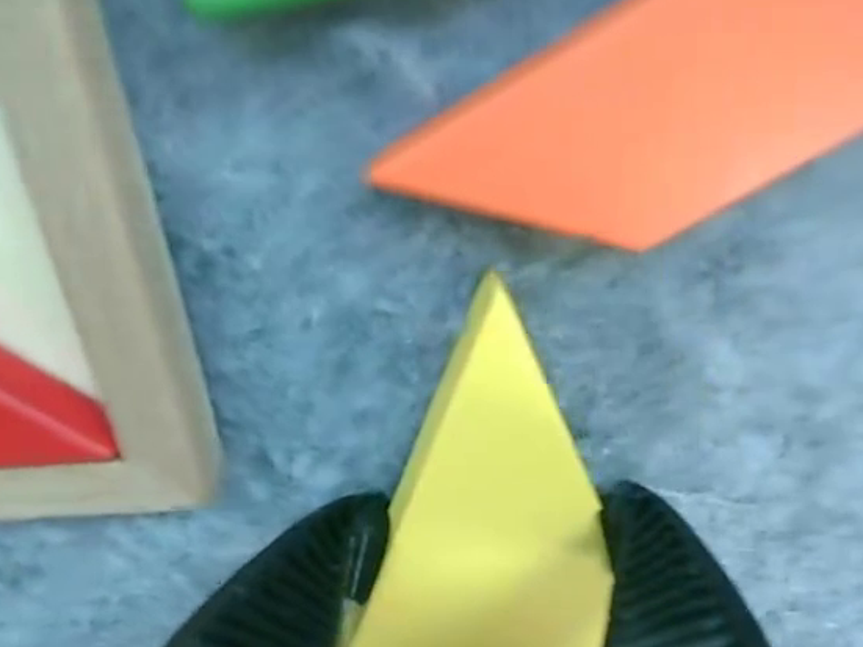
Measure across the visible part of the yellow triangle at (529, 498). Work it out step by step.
Physical size ≈ 3.1 cm
Opposite edges: (408, 463), (597, 519)
Apparent size = sqrt((597 - 408)^2 + (519 - 463)^2) = 197 px
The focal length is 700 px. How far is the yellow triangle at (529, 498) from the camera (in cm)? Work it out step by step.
Distance from the camera = focal length * physical size / apparent size = 700 * 3.1 / 197 = 11.0 cm
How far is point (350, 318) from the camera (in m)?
0.096
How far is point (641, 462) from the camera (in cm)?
11.3
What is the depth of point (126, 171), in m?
0.079
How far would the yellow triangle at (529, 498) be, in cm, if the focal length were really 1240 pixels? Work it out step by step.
Distance from the camera = focal length * physical size / apparent size = 1240 * 3.1 / 197 = 19.5 cm
